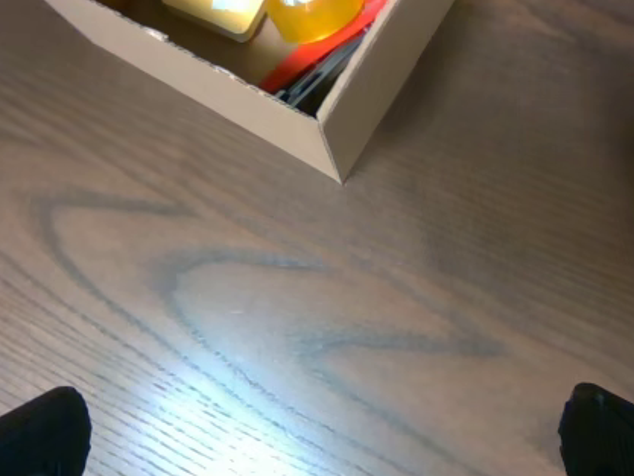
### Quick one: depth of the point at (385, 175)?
~0.288 m

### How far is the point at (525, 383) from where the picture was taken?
~0.263 m

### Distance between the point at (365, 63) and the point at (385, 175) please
~0.098 m

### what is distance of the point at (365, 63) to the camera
~0.198 m

